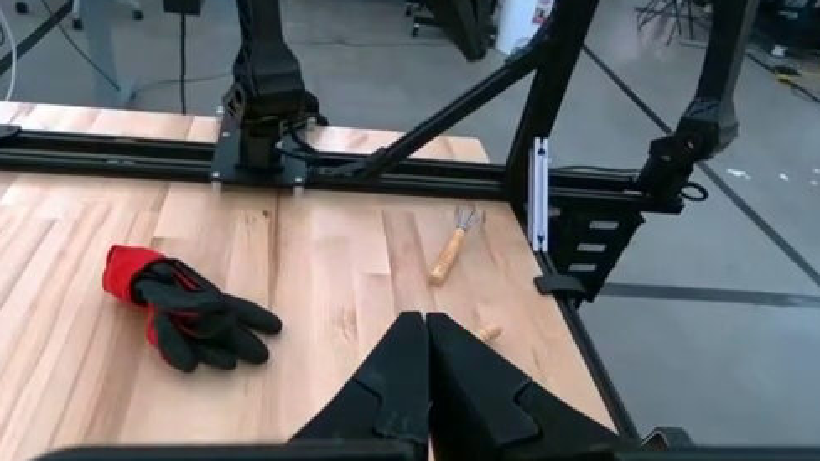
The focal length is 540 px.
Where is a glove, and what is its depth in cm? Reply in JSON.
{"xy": [190, 310], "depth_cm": 47.6}
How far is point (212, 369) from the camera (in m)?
0.502
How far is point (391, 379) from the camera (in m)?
0.075
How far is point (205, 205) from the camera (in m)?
0.688
